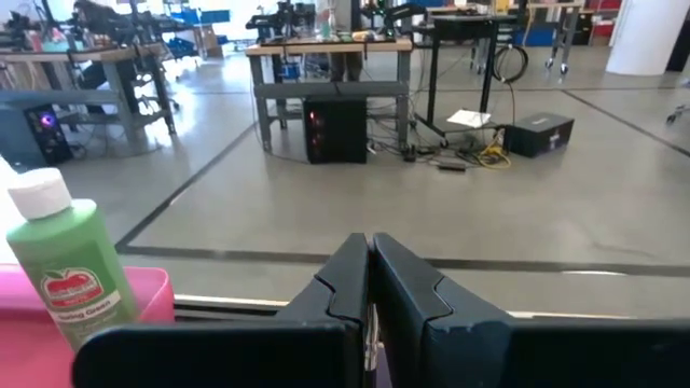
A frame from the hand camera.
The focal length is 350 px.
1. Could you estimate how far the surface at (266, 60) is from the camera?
300.2 centimetres.
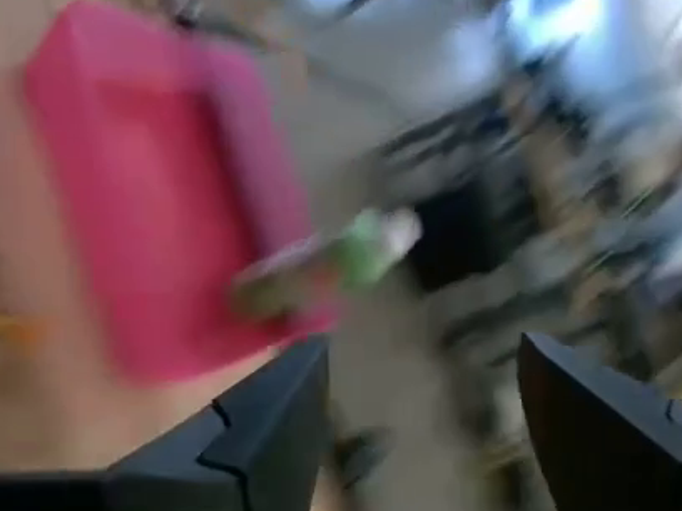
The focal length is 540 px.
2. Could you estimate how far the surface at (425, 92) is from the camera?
428.2 centimetres.
